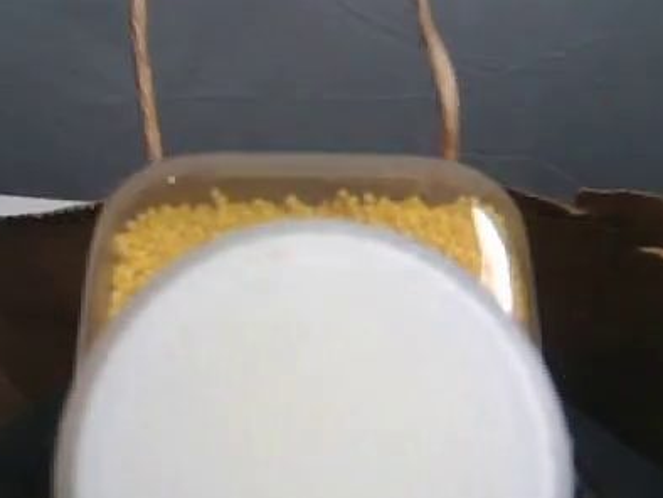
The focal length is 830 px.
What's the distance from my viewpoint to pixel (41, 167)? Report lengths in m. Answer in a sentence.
It's roughly 0.790 m from the lens.
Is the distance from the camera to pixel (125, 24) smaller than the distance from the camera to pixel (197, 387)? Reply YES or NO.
NO
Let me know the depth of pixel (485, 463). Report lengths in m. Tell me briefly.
Approximately 0.073 m.
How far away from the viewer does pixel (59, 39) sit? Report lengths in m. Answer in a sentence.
It's roughly 0.686 m from the lens.
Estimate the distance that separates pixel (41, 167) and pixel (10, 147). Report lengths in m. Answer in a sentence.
That's roughly 0.033 m.
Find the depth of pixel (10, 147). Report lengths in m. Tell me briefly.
Depth: 0.773 m.
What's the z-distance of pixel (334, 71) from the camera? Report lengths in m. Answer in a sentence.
I'd say 0.701 m.
